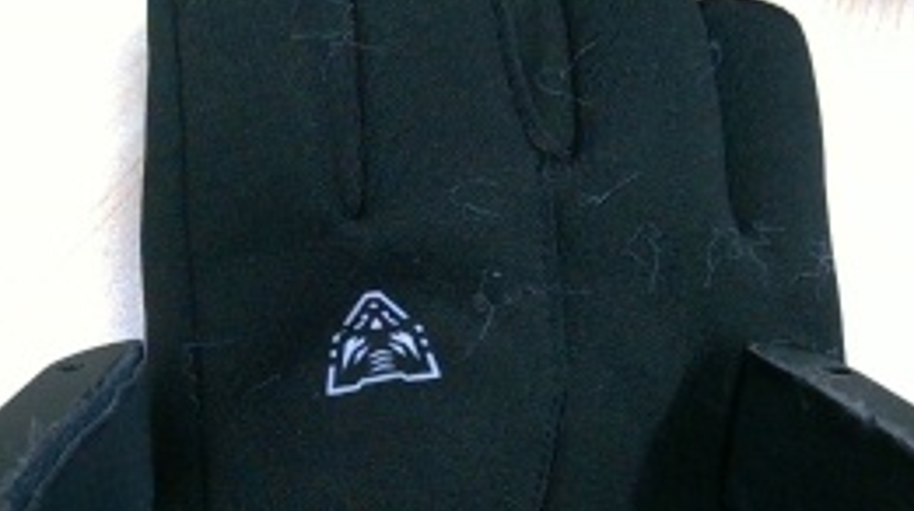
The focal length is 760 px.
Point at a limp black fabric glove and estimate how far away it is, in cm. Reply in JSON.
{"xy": [488, 236], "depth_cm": 9.9}
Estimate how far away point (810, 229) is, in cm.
10.3
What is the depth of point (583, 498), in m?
0.088
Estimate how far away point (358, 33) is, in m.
0.113
